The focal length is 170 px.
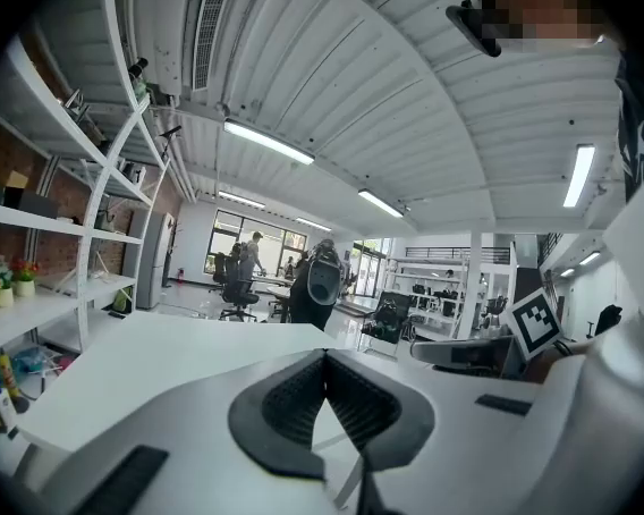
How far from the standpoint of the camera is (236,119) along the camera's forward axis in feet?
6.058

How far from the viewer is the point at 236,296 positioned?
2.470 meters

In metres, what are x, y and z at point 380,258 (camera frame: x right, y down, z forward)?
(1.746, 0.007, 4.974)

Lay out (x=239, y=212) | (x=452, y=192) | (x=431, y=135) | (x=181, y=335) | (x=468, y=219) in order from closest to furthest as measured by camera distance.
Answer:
(x=181, y=335)
(x=431, y=135)
(x=452, y=192)
(x=468, y=219)
(x=239, y=212)

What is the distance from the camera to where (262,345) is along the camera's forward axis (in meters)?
0.514

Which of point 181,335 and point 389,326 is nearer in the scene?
point 181,335

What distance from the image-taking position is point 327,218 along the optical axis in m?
4.716

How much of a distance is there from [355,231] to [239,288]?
11.596ft

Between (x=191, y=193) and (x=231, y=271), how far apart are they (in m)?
2.973

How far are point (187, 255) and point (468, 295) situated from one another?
23.867 ft

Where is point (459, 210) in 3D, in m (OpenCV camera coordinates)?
(2.935, -1.043, 3.046)

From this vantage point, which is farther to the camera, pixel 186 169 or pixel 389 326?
pixel 186 169

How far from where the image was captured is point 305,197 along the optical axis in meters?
4.129

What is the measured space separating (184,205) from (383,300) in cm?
575.8

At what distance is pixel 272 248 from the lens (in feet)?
15.933

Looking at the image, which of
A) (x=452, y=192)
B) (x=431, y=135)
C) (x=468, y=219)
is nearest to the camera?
(x=431, y=135)

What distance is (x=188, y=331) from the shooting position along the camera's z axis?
1.489 ft

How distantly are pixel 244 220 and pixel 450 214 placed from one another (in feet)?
17.499

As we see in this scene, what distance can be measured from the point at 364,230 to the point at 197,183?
4.889 meters

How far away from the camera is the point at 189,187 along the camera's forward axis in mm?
3429

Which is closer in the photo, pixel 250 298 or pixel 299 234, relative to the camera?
pixel 250 298

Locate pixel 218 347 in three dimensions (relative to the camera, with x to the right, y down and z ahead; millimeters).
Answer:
(-310, 265, 424)

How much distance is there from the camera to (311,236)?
16.375 ft
